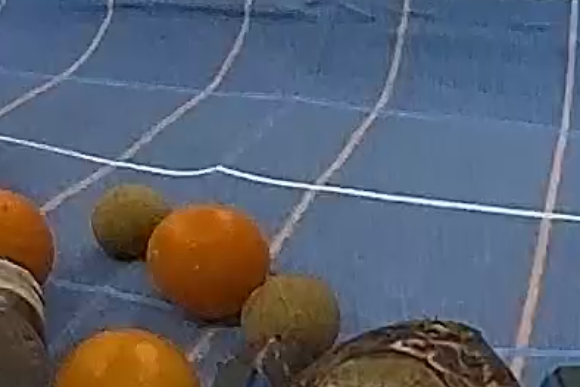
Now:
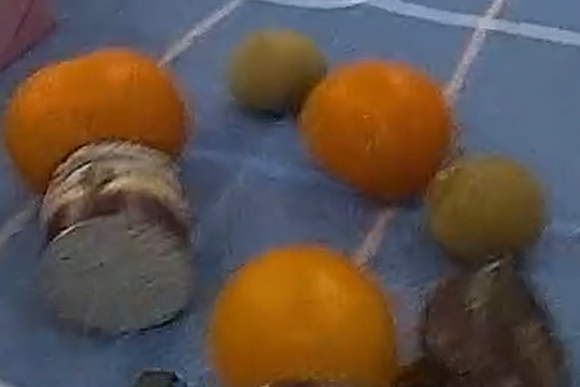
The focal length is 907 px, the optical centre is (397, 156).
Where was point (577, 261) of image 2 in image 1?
hidden
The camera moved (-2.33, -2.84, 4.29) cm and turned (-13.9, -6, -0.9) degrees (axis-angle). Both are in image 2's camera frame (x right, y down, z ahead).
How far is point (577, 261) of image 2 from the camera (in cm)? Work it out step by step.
Match in image 1: hidden, so can't triangulate
Depth by eye ≈ 20.8 cm
